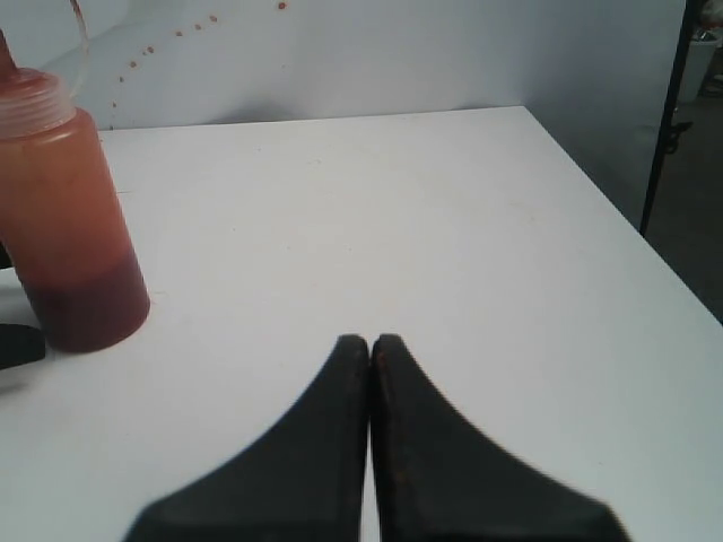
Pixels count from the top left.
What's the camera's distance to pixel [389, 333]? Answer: 0.383m
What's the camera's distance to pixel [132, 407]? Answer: 0.336m
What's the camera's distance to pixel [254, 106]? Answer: 0.709m
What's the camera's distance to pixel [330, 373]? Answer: 0.097m
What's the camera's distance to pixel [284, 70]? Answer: 0.687m
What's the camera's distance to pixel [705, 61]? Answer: 2.898m
